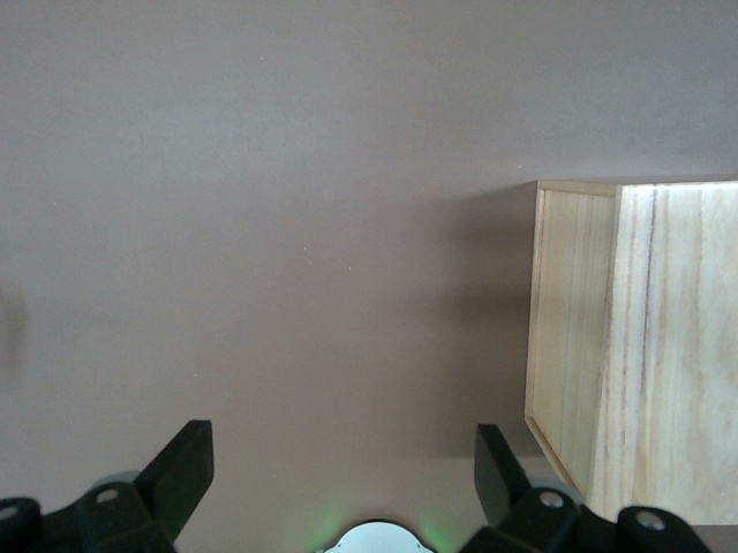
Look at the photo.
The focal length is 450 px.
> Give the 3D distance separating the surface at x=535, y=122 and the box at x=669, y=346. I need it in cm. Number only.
31.1
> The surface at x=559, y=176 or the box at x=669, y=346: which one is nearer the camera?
box at x=669, y=346
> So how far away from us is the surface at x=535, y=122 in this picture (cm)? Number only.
56.3
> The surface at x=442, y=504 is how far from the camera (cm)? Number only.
69.6
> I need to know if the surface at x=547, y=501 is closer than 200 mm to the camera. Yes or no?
Yes.
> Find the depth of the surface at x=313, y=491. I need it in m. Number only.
0.695
